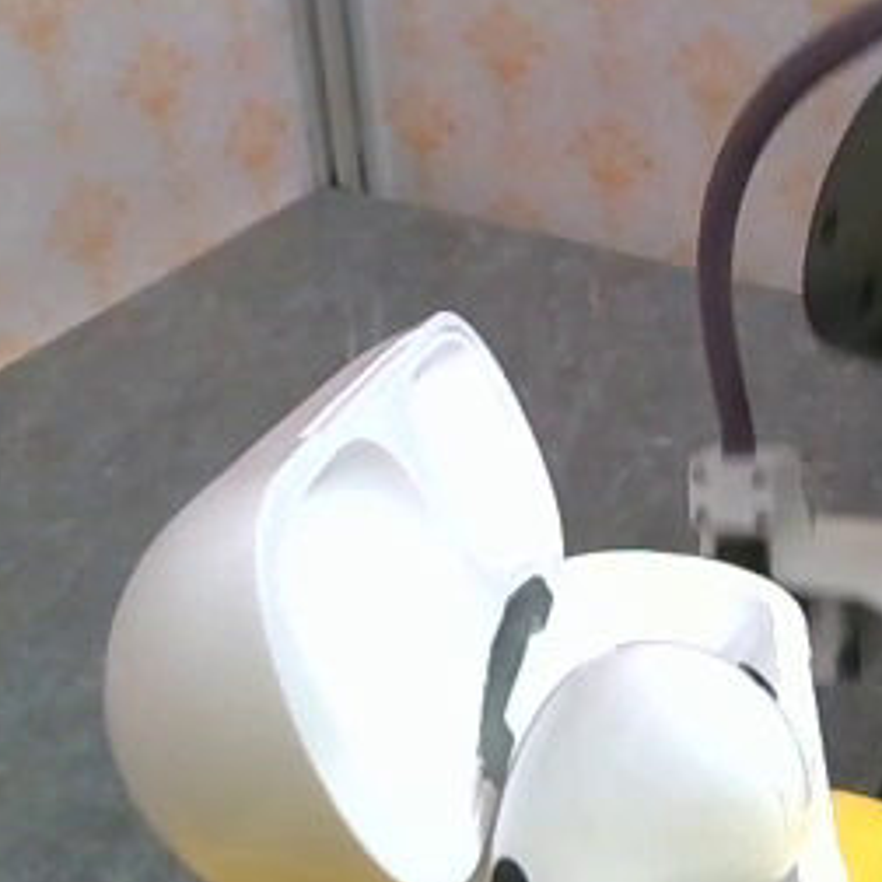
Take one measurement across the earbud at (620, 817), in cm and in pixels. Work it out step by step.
Real size ≈ 1.4 cm
Edges: (504, 786), (791, 864)
Size in pixels = √((791 - 504)² + (864 - 786)²) = 297 px
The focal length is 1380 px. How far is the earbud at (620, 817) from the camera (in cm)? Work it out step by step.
Distance from the camera = focal length · real size / size in pixels = 1380 · 1.4 / 297 = 6.5 cm
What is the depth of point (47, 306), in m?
0.759
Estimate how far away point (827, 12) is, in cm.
73.6
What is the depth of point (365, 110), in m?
0.915
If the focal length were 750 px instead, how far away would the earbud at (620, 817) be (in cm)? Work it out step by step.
Distance from the camera = focal length · real size / size in pixels = 750 · 1.4 / 297 = 3.5 cm
